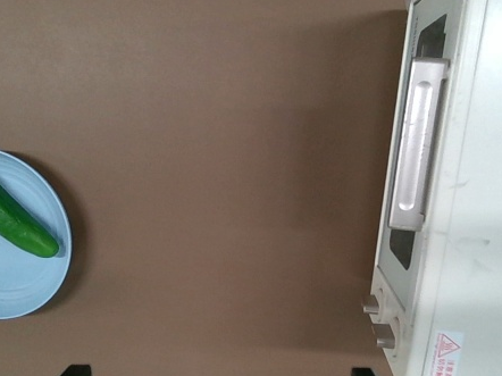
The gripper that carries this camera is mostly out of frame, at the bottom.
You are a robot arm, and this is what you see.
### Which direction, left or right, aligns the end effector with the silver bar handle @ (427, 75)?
right

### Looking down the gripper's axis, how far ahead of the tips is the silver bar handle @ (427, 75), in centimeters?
19.1

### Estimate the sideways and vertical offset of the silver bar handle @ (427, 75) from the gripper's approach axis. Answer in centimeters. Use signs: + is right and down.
[13.6, -13.7]

